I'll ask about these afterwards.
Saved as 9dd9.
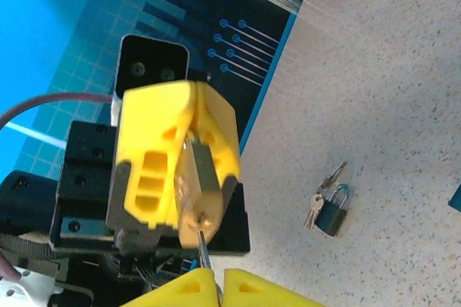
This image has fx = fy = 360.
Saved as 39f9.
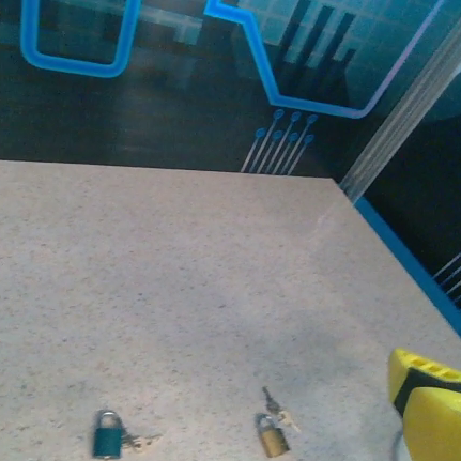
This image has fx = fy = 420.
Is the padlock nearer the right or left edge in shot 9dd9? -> right
